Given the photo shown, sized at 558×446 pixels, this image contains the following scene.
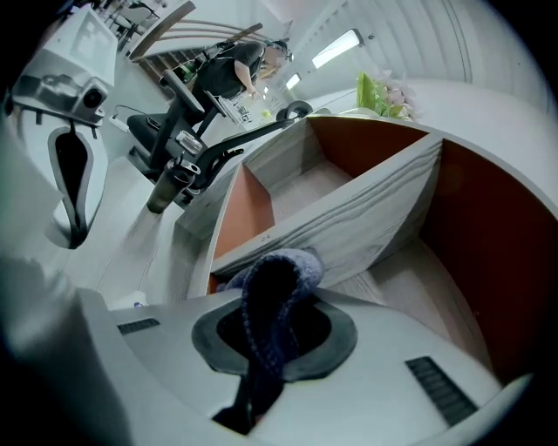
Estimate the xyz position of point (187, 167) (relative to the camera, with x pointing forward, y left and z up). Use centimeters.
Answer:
(29.8, 25.1, 13.9)

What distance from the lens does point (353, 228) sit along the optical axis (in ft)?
0.276

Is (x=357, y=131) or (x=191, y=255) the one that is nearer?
(x=357, y=131)

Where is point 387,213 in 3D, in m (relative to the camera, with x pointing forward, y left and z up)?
(0.081, -0.079, 0.004)

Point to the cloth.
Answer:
(277, 273)

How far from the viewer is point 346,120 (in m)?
0.150

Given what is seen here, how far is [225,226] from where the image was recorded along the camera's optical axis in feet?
0.466

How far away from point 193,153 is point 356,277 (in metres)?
0.953

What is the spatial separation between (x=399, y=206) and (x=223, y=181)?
387 millimetres

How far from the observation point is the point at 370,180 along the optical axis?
6.3 cm

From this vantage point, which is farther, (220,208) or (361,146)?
(220,208)

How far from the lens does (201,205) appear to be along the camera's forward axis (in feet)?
1.285

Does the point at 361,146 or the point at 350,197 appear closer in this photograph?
the point at 350,197

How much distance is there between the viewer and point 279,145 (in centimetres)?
31.3

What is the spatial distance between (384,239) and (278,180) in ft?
1.053

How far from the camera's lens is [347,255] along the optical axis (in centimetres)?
10.8

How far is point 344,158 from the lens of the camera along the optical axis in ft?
0.781

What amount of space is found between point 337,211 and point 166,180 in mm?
407
